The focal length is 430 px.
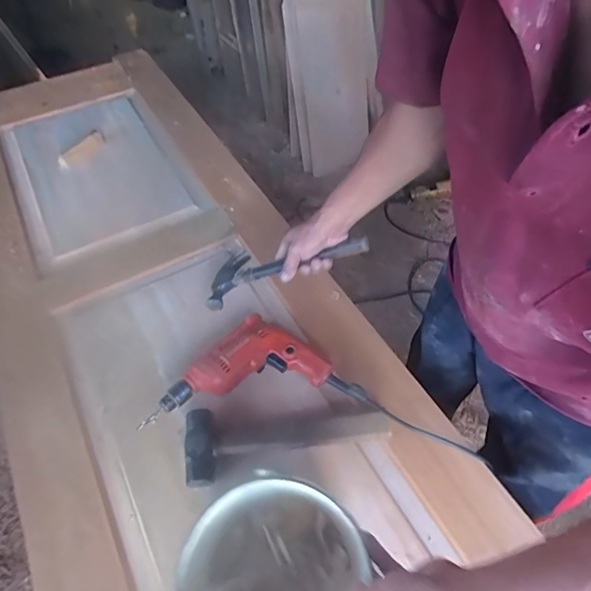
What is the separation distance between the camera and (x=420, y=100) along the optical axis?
41.0 cm

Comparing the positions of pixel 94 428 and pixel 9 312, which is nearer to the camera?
pixel 94 428

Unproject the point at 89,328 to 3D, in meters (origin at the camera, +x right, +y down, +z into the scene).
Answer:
(-0.383, 0.061, 0.799)

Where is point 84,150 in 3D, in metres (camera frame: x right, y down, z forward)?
(-0.530, -0.363, 1.075)

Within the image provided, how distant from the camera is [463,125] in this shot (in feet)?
1.010

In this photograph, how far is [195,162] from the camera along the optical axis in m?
1.101

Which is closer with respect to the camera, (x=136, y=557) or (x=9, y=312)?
(x=136, y=557)

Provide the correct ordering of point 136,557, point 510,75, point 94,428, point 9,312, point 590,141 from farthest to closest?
point 9,312
point 94,428
point 136,557
point 510,75
point 590,141

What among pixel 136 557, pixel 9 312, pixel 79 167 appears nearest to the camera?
pixel 136 557

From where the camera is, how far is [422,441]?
0.666 m

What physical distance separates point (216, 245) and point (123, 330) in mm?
253

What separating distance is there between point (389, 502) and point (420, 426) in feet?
0.431

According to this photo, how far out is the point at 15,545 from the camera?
0.836 m

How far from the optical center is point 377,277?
5.099 ft

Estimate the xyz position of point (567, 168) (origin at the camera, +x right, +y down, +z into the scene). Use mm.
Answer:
(145, -68, 229)

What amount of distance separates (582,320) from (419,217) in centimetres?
150.5

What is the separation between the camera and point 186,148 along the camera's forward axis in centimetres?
112.4

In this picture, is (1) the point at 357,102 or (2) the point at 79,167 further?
(1) the point at 357,102

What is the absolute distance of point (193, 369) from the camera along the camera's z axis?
2.267 ft

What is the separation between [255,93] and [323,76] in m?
0.354

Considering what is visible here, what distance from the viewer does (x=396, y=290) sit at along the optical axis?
5.036ft

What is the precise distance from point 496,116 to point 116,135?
1103 mm

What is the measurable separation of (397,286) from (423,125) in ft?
3.510
